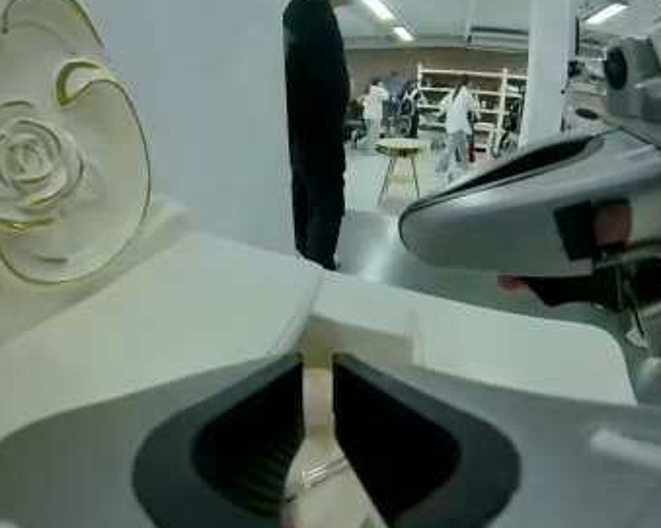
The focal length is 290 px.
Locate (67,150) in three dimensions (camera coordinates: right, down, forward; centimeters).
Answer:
(-14.3, -5.6, 11.8)

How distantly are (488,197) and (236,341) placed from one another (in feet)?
0.448

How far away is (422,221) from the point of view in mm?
118

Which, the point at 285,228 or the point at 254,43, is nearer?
the point at 254,43

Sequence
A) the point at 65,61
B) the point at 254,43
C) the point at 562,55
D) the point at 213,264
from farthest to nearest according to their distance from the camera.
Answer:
the point at 562,55
the point at 254,43
the point at 213,264
the point at 65,61

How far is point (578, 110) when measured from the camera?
1511mm

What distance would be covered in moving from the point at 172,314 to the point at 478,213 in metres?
0.171

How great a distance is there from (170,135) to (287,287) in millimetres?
190

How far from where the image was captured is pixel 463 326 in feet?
0.937

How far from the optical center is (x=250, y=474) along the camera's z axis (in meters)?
0.081

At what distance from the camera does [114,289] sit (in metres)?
0.179

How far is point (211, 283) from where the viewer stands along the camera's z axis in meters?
0.196

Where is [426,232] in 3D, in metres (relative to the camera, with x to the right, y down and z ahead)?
(0.040, -0.012, 0.119)

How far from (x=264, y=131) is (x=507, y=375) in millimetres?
416

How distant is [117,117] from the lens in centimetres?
14.7

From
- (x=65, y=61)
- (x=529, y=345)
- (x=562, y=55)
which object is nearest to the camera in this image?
(x=65, y=61)

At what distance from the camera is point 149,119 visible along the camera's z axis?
21.1 cm

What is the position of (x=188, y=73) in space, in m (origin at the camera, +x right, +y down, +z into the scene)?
(-0.144, -0.189, 0.237)

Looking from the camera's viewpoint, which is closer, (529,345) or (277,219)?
(529,345)

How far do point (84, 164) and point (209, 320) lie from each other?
122 mm

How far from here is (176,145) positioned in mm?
250

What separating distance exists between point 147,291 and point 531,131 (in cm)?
219.4

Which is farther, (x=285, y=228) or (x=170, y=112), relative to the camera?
(x=285, y=228)
